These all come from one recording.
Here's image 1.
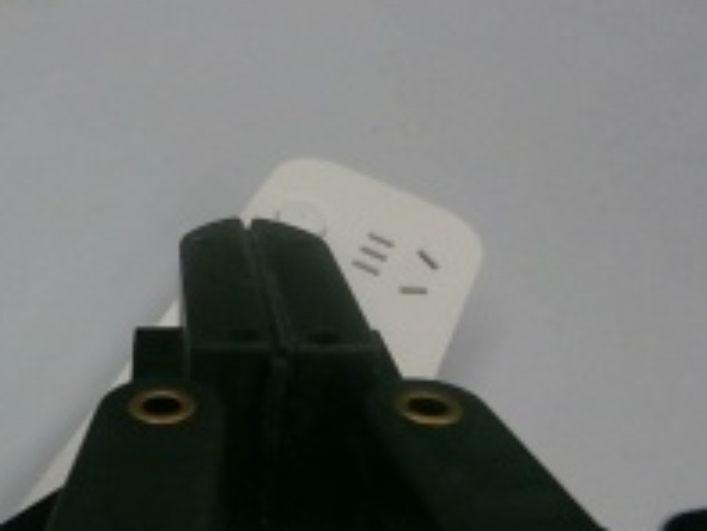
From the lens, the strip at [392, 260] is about 23.0 cm away.
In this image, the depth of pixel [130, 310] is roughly 23.3 cm.
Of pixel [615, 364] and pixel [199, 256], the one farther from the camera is pixel [615, 364].
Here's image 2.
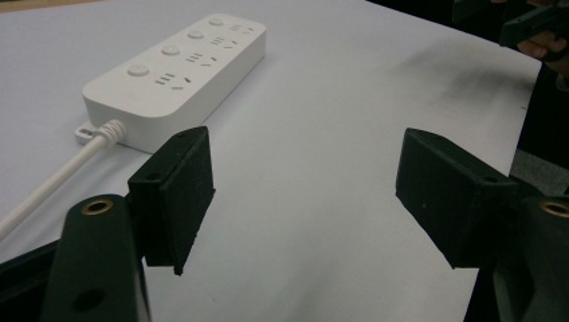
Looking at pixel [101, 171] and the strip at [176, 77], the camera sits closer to pixel [101, 171].
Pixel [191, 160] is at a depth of 9.0 cm.
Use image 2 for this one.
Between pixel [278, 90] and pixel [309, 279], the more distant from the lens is pixel [278, 90].
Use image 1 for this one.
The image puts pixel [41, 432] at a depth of 19.7 cm.
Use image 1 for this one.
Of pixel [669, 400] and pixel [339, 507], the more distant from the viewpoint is pixel [669, 400].
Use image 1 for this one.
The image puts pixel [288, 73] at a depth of 33.9 cm.
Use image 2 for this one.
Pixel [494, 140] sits 27.3 cm from the camera.
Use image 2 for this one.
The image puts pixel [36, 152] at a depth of 18.7 cm.
